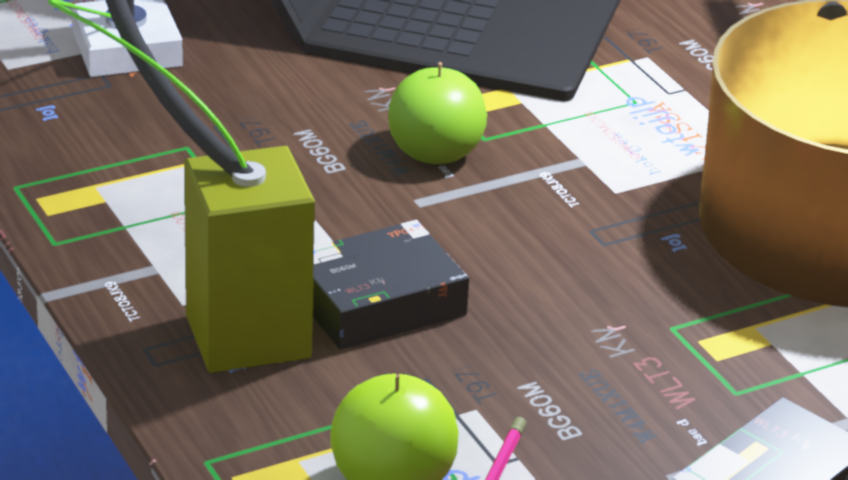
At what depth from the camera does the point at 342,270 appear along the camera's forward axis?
1562 millimetres

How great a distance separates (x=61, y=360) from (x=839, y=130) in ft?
1.853

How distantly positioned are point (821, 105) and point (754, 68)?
69mm

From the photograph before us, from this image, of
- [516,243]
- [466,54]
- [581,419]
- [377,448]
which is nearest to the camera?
[377,448]

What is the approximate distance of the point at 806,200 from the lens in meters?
1.569

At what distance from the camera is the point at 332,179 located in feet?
5.583

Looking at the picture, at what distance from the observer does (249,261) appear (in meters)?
1.479

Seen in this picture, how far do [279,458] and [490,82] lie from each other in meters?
0.442

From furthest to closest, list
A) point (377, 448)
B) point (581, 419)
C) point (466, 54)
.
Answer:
point (466, 54) → point (581, 419) → point (377, 448)

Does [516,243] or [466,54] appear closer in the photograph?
[516,243]

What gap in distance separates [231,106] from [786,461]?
0.591 m

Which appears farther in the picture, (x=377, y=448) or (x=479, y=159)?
(x=479, y=159)

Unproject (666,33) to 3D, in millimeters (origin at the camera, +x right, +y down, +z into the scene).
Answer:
(180, -154, 1887)

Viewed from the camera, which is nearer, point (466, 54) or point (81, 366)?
point (81, 366)

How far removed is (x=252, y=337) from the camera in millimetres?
1511

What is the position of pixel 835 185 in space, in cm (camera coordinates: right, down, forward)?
(25.2, -3.3, 155.5)

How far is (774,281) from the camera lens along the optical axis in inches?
63.54

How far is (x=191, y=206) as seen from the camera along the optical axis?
1497 millimetres

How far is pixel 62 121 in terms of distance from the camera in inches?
68.81

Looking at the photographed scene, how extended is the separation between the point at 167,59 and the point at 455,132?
0.797 ft

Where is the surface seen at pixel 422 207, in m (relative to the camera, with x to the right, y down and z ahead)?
(-0.001, -0.022, 1.678)

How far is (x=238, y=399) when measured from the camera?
4.919 ft

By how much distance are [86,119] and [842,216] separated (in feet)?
1.739
